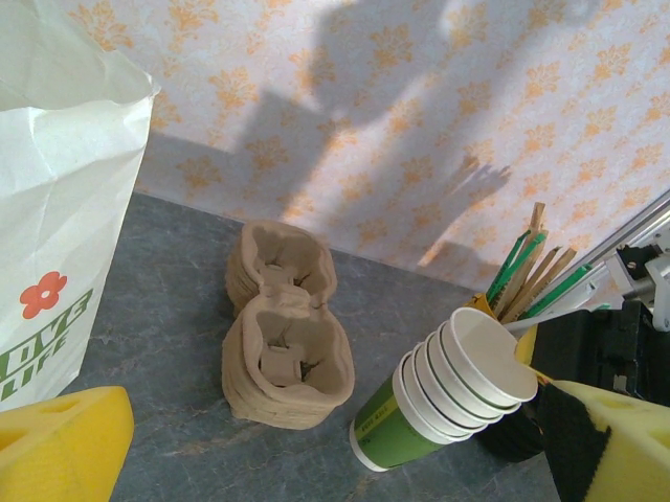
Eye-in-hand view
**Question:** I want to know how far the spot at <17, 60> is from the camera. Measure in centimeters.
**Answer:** 19.8 cm

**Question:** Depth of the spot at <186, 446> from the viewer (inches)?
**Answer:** 13.3 in

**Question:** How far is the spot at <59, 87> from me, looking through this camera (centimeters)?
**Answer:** 19.9 cm

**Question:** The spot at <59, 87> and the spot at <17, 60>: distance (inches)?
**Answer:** 0.9 in

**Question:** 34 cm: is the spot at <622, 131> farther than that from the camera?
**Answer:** Yes

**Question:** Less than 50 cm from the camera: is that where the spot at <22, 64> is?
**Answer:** Yes

